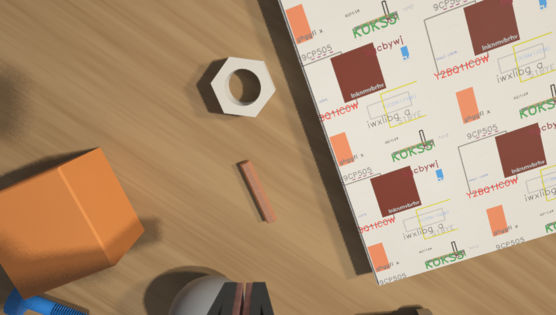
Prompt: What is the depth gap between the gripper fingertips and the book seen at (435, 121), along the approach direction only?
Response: Approximately 6.4 cm.

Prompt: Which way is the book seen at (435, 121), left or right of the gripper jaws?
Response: Right.

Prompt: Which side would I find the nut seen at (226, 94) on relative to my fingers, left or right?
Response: Left.

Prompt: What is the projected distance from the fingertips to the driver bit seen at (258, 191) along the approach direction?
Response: Approximately 7.7 cm.

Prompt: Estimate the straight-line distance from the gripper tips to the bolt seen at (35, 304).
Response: Approximately 15.2 cm.

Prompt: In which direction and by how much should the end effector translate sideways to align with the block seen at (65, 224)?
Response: 8.3 cm left.

